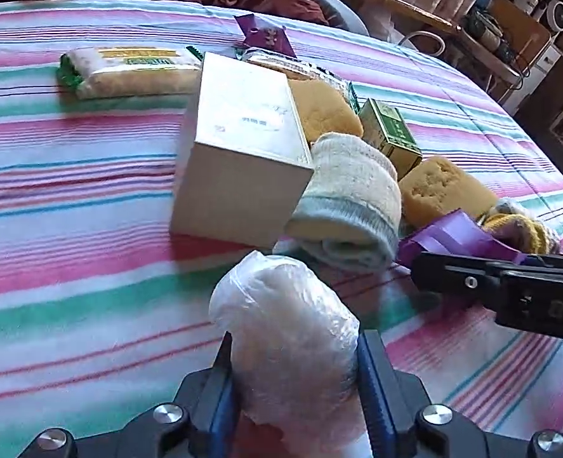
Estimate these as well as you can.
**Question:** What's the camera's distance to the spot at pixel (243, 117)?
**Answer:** I'd say 16.8 cm.

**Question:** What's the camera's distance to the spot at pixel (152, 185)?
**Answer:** I'd say 18.7 cm.

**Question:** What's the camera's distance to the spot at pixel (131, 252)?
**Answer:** I'd say 15.7 cm.

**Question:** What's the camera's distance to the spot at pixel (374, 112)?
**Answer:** I'd say 28.6 cm.

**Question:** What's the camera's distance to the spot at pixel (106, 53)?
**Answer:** I'd say 21.8 cm.

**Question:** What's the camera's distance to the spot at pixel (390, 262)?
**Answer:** I'd say 18.0 cm.

